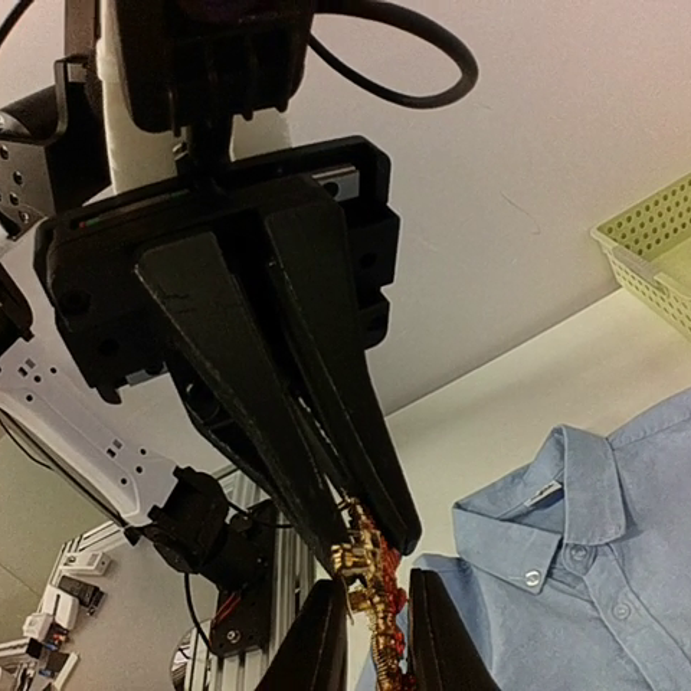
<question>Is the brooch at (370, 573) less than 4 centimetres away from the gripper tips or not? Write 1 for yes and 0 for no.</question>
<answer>1</answer>
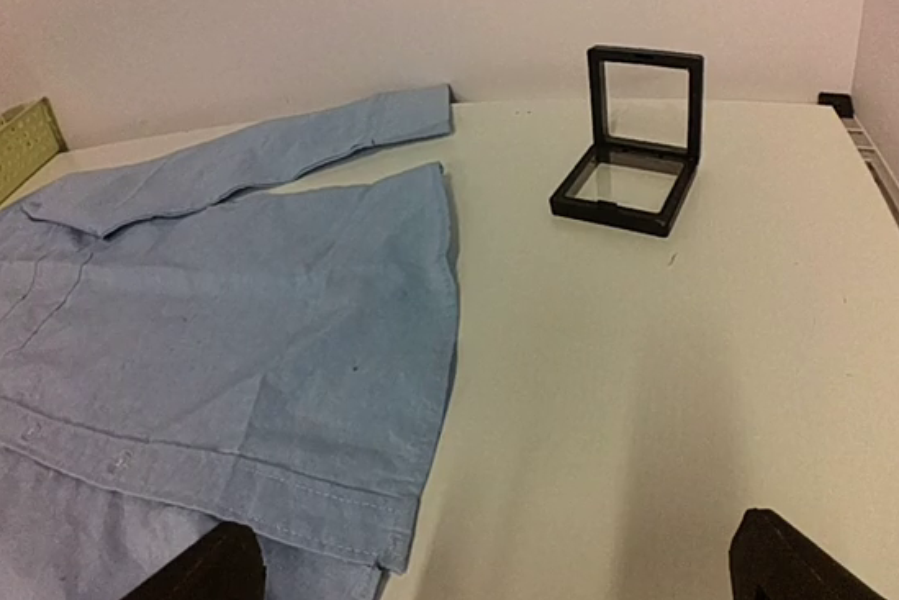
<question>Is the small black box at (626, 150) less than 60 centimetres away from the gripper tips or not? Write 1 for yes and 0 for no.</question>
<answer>1</answer>
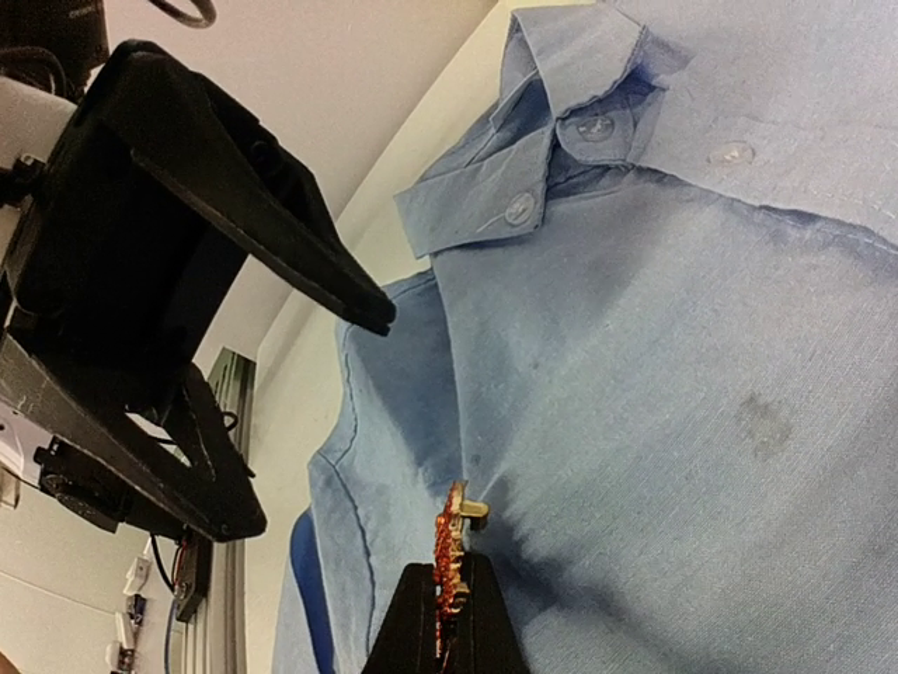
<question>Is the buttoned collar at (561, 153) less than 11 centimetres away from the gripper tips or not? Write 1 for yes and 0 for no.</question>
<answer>0</answer>
